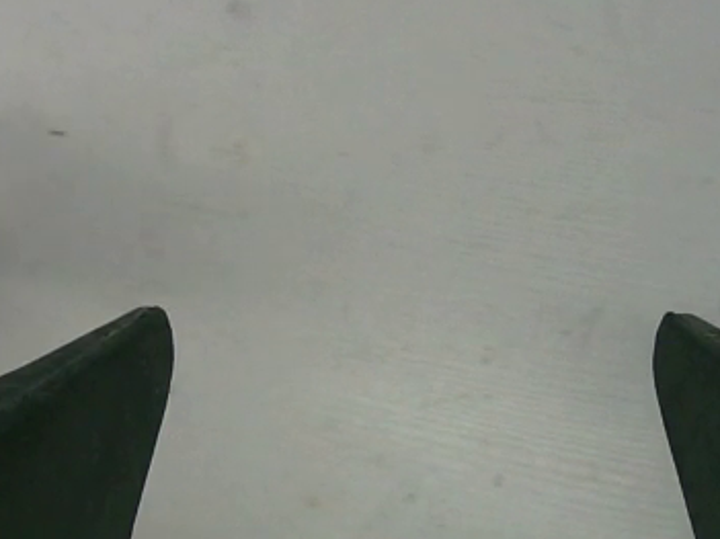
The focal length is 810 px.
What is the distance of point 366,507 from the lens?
1.133ft

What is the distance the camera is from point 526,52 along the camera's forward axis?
39.3cm

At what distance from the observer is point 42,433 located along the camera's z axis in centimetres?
10.3

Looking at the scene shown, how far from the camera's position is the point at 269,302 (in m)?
0.396

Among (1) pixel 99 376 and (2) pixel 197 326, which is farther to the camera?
(2) pixel 197 326

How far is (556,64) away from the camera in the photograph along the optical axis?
38.5 cm

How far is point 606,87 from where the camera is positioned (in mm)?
371

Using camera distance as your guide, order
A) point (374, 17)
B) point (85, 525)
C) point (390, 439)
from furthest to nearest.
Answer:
point (374, 17) → point (390, 439) → point (85, 525)

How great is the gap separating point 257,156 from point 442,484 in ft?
0.639

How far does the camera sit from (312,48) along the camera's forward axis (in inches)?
17.35

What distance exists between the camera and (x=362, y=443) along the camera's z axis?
0.355 m

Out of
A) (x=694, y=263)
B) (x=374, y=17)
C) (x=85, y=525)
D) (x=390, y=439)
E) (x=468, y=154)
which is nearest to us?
(x=85, y=525)

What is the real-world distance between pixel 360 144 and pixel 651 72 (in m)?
0.146

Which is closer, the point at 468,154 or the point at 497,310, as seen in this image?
the point at 497,310

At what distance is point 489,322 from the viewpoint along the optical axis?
1.158ft

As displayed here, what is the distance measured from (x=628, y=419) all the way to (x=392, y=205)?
0.147 metres

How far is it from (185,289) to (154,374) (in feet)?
0.908

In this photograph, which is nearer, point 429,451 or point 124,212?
point 429,451

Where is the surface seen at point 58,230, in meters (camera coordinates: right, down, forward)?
(-0.165, -0.022, 0.458)

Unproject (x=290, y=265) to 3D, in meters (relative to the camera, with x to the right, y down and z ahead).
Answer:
(-0.033, -0.002, 0.398)

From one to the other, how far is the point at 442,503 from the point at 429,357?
2.42 inches

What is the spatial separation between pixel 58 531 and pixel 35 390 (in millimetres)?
19

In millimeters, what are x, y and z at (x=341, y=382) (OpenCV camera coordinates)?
(-7, 50, 368)
